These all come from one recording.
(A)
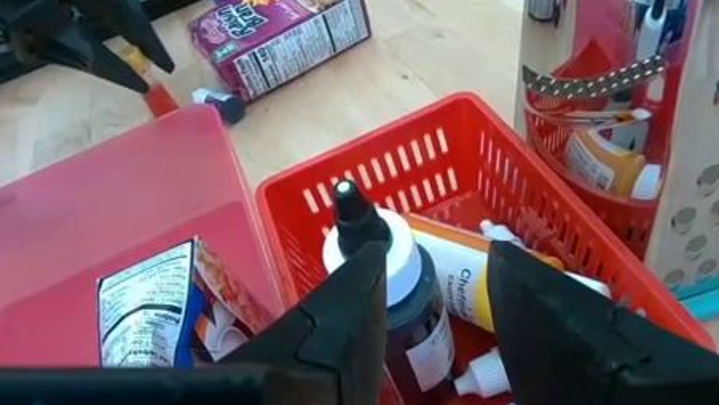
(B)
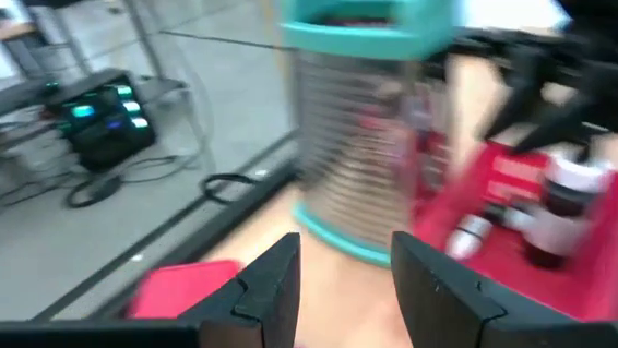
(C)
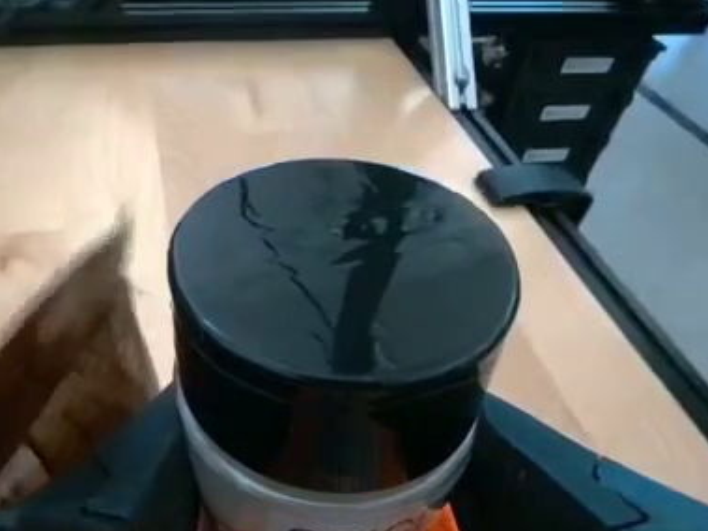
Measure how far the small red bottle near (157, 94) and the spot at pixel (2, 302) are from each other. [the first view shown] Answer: Around 15.8 centimetres
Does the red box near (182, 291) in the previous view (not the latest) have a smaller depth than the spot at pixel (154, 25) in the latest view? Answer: Yes
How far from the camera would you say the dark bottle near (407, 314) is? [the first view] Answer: Around 14.9 centimetres
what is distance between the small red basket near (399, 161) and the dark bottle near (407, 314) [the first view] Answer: Around 10.8 centimetres
